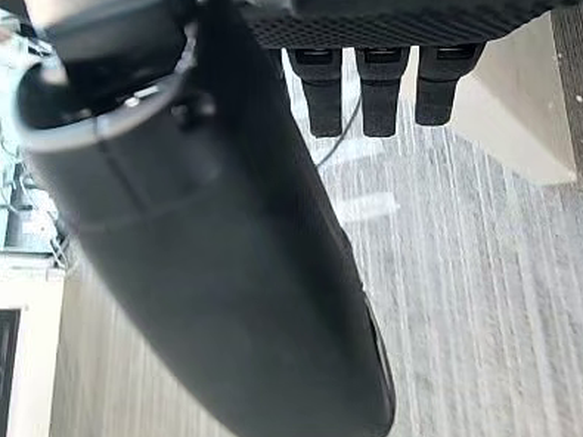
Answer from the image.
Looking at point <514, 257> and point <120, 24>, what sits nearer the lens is point <120, 24>.
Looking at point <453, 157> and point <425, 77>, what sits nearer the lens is point <425, 77>.
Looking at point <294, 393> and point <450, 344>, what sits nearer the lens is point <294, 393>.
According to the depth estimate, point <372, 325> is 8.4 cm from the camera.
